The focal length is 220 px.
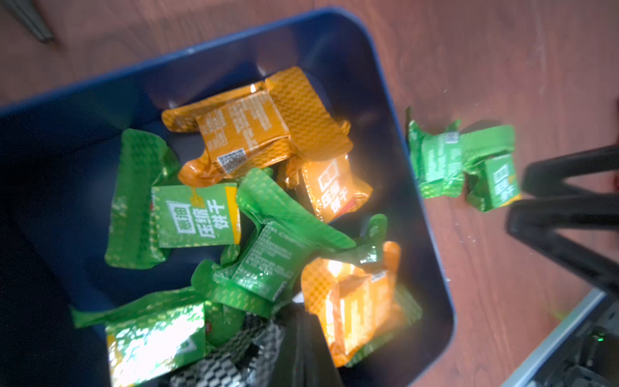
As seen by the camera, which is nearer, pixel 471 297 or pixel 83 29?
pixel 83 29

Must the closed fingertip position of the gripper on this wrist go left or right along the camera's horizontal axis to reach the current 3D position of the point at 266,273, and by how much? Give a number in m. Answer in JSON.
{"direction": "left", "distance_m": 0.023}

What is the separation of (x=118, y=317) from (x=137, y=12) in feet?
0.50

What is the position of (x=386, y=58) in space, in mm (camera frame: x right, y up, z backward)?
(64, 104, -173)

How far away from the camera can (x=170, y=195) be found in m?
0.11

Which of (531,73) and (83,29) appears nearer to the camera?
(83,29)

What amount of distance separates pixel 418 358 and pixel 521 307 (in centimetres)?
23.0

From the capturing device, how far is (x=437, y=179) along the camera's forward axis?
187 mm

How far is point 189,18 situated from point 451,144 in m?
0.21

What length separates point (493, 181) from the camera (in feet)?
0.67

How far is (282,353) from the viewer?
0.227 ft

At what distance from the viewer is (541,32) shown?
0.23 m

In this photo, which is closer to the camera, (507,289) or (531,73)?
(531,73)

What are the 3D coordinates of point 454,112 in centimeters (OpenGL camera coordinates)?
(13.7, 7.3, -19.8)

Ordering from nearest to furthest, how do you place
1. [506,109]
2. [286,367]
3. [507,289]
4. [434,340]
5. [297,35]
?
[286,367] → [297,35] → [434,340] → [506,109] → [507,289]

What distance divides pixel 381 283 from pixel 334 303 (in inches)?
1.37

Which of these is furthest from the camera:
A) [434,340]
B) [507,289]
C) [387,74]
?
[507,289]

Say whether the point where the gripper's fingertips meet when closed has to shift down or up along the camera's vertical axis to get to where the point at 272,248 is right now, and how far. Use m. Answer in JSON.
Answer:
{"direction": "up", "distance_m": 0.024}

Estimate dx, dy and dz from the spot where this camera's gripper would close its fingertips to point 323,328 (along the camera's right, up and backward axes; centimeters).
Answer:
(0.9, -1.2, -1.6)

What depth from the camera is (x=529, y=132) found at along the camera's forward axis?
0.765 ft

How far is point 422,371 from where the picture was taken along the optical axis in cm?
12.4

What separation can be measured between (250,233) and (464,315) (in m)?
0.24

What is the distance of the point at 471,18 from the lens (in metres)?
0.20

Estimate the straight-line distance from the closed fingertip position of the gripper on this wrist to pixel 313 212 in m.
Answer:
0.05

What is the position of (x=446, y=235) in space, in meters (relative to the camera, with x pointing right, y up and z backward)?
(0.136, -0.034, -0.208)

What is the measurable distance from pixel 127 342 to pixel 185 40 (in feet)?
0.51

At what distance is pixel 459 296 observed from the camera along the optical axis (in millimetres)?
222
